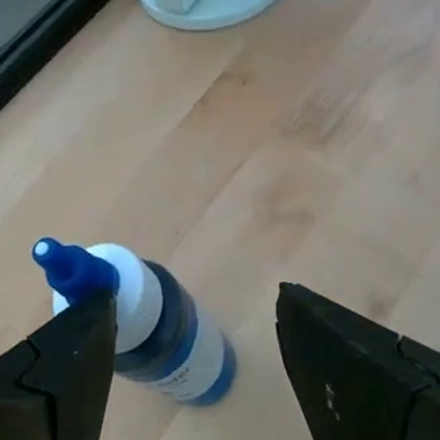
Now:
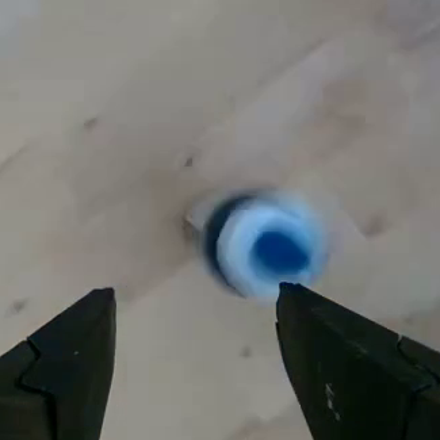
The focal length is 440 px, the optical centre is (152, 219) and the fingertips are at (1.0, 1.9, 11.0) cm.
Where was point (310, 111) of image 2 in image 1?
[254, 221]
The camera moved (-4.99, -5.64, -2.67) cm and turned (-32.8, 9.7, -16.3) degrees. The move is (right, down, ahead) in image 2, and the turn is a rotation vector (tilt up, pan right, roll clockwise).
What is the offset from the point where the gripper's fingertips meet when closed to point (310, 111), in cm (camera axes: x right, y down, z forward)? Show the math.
In image 1: (254, 221)
Lens distortion: small
With the camera's turn undone = (254, 221) rotated by (32.8, -9.7, 16.3) degrees = (221, -30)
Parallax in y = -30 - 111 = -141 px
Pixels from centre = -30 - 219 = -249 px
Depth = (focal length * move down - pixels from centre * move ahead) / parallax = (440 * (-5.64) - (-249) * (-2.67)) / (-141) = (-2481.6 - 664.83) / (-141) = -3146.43 / (-141) = 22.3 cm
Right of the camera = (x - centre x) * depth / focal length = (310 - 152) * 22.3 / 440 = 8.0 cm
Down from the camera = (y - centre y) * depth / focal length = (111 - 219) * 22.3 / 440 = -5.5 cm
From the fingertips = (right, down, depth) - fingertips = (8.0, -5.5, 22.3) - (1.0, 1.9, 11.0) = (7.0, -7.4, 11.3) cm
Between the fingers? no
